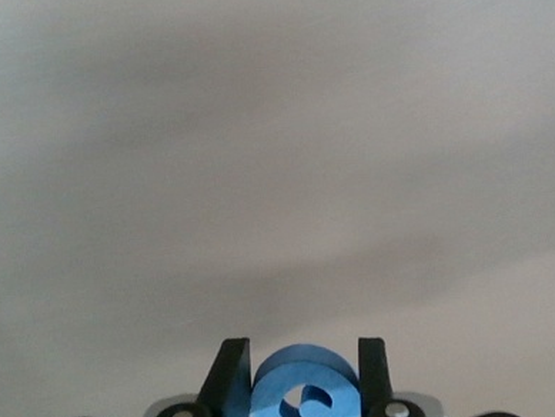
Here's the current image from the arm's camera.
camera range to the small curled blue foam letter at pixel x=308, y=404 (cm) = 16.0
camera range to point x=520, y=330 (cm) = 22.6
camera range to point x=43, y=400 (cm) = 25.1
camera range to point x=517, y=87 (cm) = 18.7
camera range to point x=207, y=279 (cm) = 22.4
